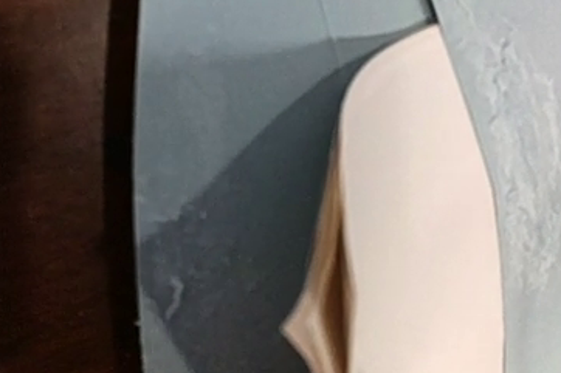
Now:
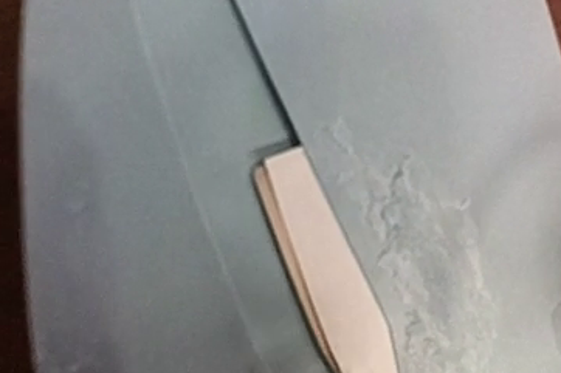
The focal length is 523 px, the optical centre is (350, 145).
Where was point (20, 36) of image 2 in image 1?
out of view
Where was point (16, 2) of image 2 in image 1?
out of view
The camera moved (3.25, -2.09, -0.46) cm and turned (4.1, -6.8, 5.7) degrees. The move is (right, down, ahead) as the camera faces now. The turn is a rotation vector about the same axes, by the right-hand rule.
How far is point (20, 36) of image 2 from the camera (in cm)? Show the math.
Same point in image 1: out of view, so can't triangulate
Depth by eye: about 8.3 cm
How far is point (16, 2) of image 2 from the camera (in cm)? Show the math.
Same point in image 1: out of view, so can't triangulate
Depth by eye: about 8.2 cm
